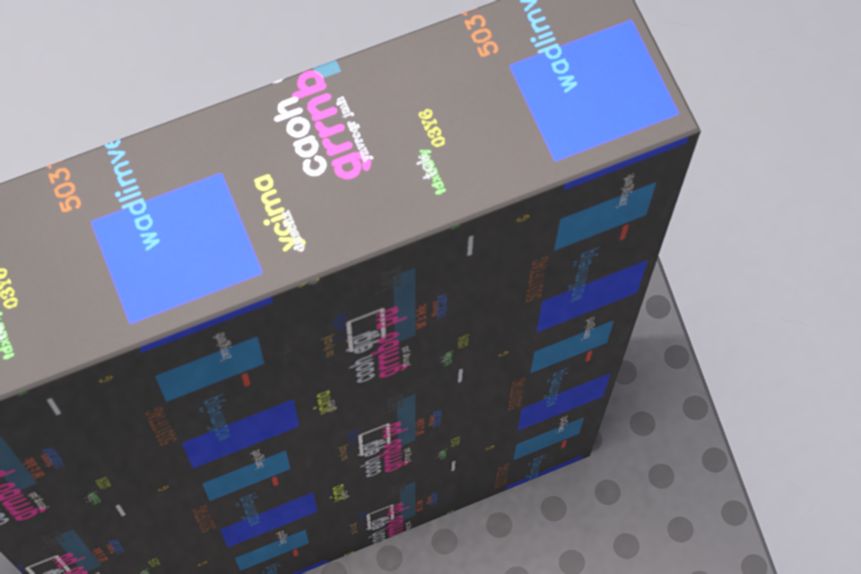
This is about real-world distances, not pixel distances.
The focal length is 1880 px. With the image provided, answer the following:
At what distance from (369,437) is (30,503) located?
11.3 centimetres

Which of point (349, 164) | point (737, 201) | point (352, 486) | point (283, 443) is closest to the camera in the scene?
point (349, 164)

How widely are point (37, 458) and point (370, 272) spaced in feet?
0.32

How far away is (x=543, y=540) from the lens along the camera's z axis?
69.9 centimetres

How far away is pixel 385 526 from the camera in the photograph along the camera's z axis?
2.220 feet

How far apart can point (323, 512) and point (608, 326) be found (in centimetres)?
12.7

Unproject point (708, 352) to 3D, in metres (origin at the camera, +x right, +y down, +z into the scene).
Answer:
(0.218, 0.052, 1.479)

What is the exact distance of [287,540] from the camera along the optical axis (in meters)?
0.64

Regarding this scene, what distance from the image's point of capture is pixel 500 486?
0.69 m

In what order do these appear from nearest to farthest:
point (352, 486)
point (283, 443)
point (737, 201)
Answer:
point (283, 443) < point (352, 486) < point (737, 201)

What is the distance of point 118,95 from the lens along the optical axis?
61.08 inches

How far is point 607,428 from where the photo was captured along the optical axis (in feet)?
2.34

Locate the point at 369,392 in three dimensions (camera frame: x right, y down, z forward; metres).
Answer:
(-0.017, 0.029, 0.517)

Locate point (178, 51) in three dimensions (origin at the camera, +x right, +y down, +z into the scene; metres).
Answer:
(-0.210, -0.196, 1.566)

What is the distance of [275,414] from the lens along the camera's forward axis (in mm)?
501

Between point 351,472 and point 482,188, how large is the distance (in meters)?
0.18

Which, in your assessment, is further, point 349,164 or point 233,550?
point 233,550

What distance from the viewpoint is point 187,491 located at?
0.53 m

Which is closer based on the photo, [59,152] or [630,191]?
[630,191]

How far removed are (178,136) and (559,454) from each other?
290mm

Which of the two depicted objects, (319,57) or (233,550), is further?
(319,57)

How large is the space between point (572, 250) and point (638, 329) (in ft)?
0.84

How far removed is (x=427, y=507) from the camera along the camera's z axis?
676mm
